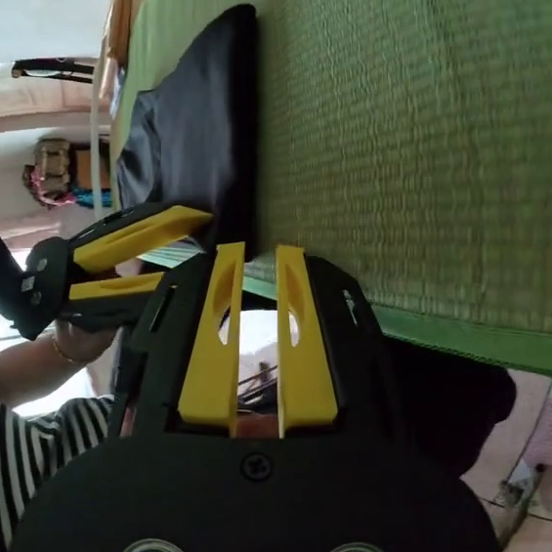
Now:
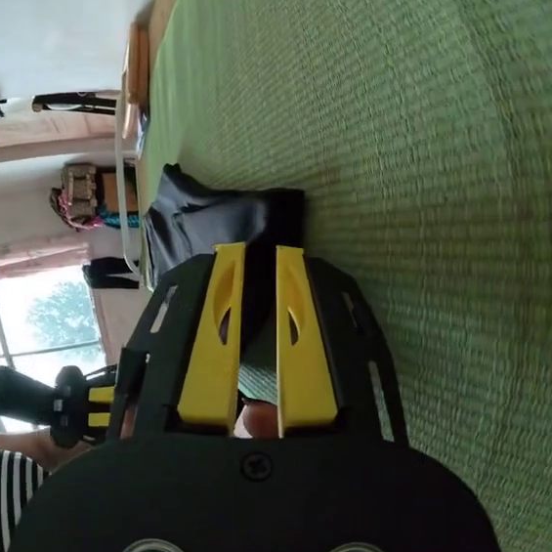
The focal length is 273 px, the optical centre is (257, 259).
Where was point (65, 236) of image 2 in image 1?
[37, 215]
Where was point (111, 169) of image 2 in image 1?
[86, 146]
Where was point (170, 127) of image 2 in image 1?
[147, 65]
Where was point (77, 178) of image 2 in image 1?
[51, 153]
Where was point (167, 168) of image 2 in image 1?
[141, 93]
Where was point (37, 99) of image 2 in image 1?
[17, 64]
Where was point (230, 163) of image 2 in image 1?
hidden
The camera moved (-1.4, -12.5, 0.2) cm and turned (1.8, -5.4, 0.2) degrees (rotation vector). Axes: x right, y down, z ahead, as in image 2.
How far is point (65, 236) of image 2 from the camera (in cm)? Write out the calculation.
Match in image 1: (37, 215)
Lens distortion: too large to triangulate
Depth ≈ 248.7 cm
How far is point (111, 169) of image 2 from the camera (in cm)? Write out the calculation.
Match in image 1: (86, 146)
Lens distortion: too large to triangulate
Depth ≈ 226.1 cm
